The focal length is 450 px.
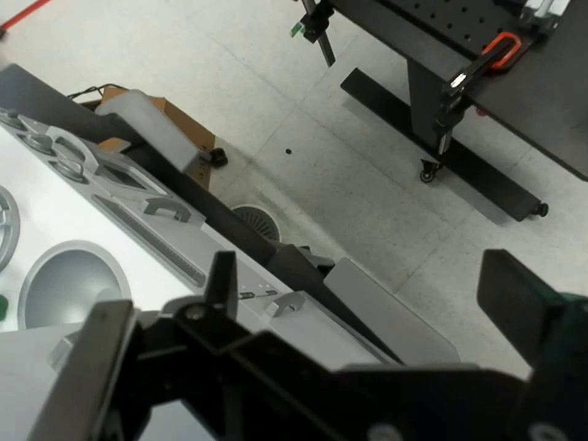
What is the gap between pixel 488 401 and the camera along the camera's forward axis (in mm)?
88

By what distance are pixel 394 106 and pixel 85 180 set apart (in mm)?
939

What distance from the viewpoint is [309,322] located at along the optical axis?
2.039 feet

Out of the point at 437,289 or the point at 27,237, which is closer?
the point at 27,237

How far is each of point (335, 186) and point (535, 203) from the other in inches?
21.02

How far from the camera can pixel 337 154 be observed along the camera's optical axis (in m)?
1.386

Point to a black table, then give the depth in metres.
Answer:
(574, 110), 0.519 metres

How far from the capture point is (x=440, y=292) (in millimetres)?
1255

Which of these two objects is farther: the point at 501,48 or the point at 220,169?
the point at 220,169

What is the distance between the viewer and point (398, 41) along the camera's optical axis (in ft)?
1.930

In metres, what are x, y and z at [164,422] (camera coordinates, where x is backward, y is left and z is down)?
(-0.298, 0.087, 0.136)

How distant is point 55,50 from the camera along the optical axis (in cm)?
173.1

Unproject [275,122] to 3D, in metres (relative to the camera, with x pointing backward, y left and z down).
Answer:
(-1.454, 0.059, -0.317)

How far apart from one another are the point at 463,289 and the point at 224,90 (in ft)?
3.217

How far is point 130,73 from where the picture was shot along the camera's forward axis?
162.3cm

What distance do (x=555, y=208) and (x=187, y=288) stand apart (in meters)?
1.092

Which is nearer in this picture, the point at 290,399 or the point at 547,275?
the point at 290,399

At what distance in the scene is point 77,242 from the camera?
52.2 cm
